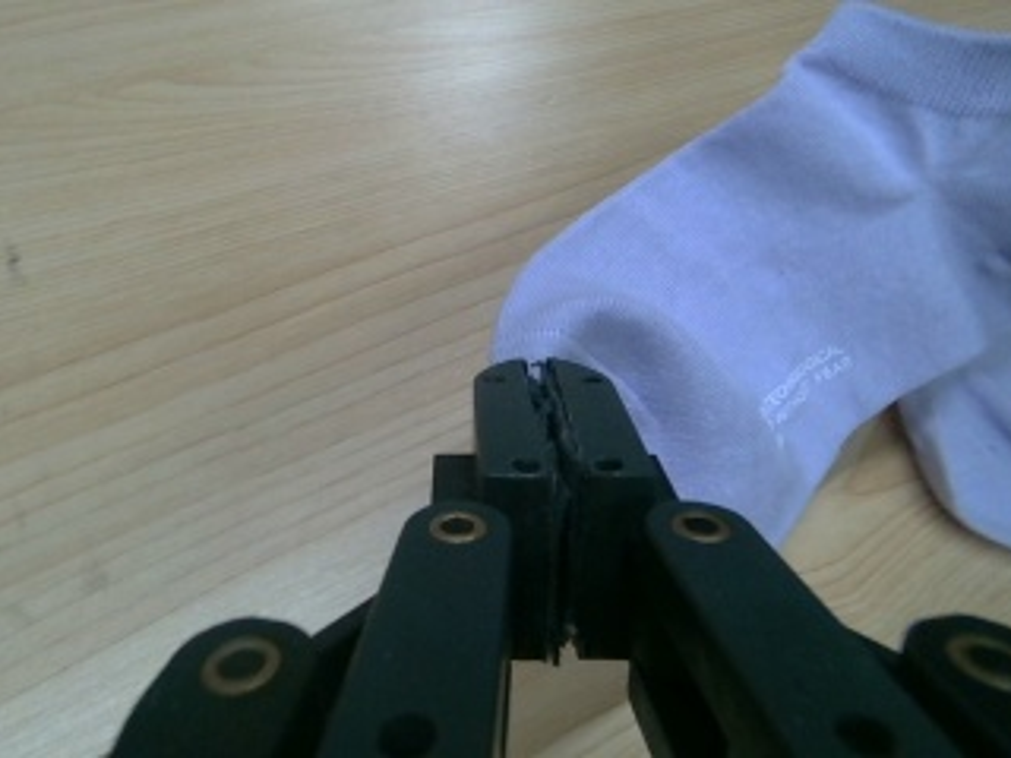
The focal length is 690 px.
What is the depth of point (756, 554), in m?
0.068
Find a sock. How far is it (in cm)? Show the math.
Location: (819, 257)
Endpoints: (718, 130), (937, 374)
Size in pixels = √((937 − 718)² + (374 − 130)²) = 328 px
Actual size ≈ 8.0 cm
Distance from the camera = focal length × actual size / size in pixels = 690 × 8.0 / 328 = 16.8 cm
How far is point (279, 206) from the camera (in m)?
0.220
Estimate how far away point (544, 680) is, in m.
0.158
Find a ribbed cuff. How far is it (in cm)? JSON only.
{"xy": [968, 71], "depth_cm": 14.4}
